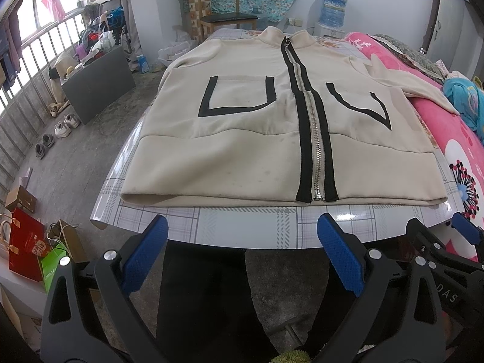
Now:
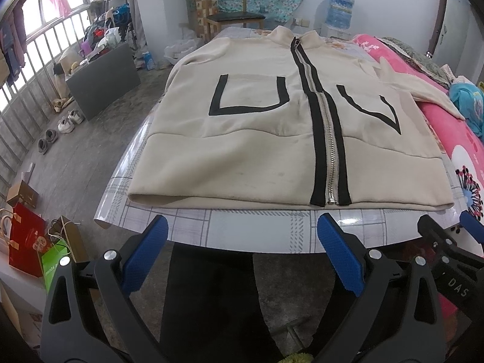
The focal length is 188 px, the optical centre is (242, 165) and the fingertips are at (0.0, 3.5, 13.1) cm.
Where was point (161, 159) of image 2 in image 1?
[153, 160]
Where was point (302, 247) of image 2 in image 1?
[288, 243]
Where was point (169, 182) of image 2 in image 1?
[160, 182]
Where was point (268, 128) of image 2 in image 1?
[255, 127]
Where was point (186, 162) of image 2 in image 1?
[176, 162]
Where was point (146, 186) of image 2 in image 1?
[138, 186]
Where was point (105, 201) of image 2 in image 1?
[100, 202]
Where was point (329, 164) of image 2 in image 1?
[315, 161]
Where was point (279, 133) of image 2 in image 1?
[266, 132]
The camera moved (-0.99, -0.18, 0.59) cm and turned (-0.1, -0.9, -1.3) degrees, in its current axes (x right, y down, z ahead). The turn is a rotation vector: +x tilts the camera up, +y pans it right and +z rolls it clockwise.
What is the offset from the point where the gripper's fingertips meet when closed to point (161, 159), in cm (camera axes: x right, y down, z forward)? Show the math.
In image 1: (153, 160)
Lens distortion: small
With the camera's turn undone = (153, 160) rotated by (0.1, 0.9, 1.3) degrees = (157, 158)
Disparity in x = 157 - 161 = -4 px, too small to triangulate
Depth ≈ 18.3 cm
Right of the camera ≈ -8.5 cm
Down from the camera ≈ -0.7 cm
Offset = (right, down, depth) - fingertips = (-8.5, -0.7, 18.3) - (0.0, 3.5, 13.1) = (-8.5, -4.2, 5.2) cm
Between the fingers? no
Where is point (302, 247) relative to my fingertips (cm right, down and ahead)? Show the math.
In image 1: (288, 243)
Lens distortion: too large to triangulate
Depth ≈ 15.2 cm
Right of the camera ≈ 5.4 cm
Down from the camera ≈ 7.4 cm
Offset = (right, down, depth) - fingertips = (5.4, 7.4, 15.2) - (0.0, 3.5, 13.1) = (5.4, 3.9, 2.1) cm
Between the fingers? no
